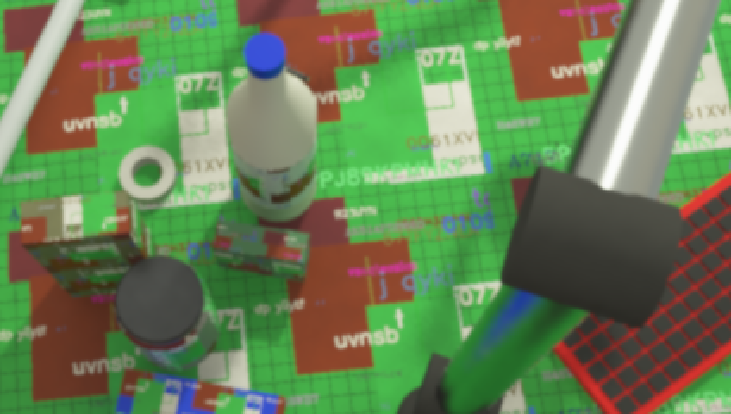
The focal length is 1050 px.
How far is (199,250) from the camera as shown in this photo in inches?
40.27

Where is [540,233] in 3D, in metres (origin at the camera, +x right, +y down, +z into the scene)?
(0.067, 0.010, 0.420)

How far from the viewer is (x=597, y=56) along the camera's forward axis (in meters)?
1.105

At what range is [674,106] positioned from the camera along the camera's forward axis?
468 mm

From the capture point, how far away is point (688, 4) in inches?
19.47

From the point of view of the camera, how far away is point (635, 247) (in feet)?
1.372

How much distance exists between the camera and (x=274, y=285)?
3.334ft

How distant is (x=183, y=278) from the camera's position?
2.883ft

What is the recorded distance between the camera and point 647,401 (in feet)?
3.228

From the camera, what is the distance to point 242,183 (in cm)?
97.6
